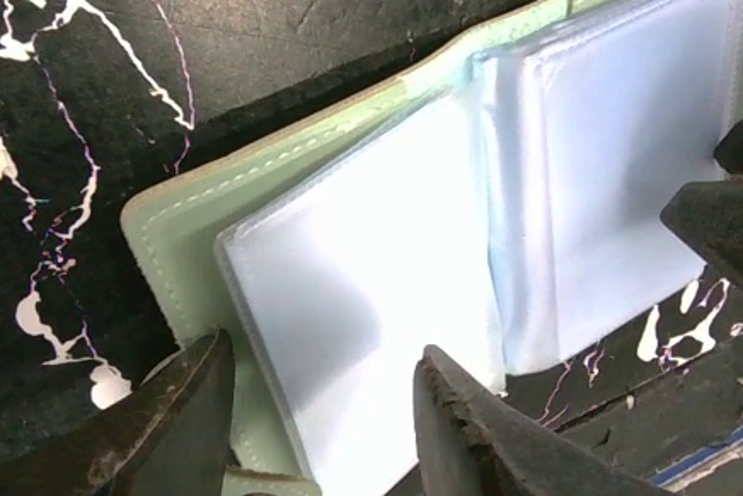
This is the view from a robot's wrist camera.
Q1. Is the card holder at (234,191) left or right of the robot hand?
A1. Measured against the claw, the card holder at (234,191) lies left.

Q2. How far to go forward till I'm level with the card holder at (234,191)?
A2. To be level with the card holder at (234,191), the gripper must still advance 0.014m.

